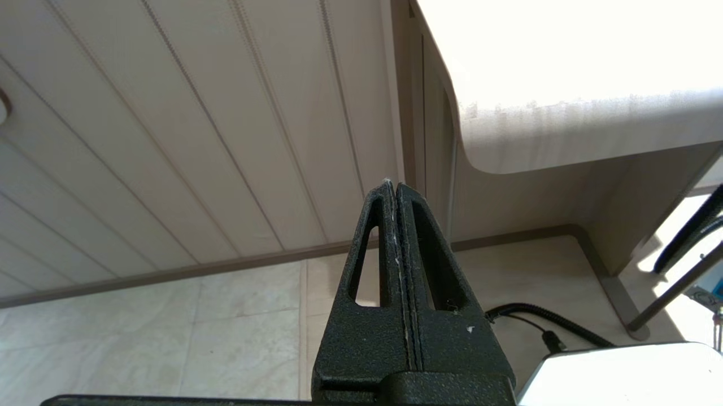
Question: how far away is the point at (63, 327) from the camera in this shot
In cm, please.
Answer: approximately 130cm

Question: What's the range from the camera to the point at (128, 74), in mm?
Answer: approximately 668mm

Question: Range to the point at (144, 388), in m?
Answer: approximately 1.11m

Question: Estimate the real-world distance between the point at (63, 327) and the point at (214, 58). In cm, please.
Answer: approximately 124cm

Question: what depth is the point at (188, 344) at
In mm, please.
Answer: approximately 1170mm

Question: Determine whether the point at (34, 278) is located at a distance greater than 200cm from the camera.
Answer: no

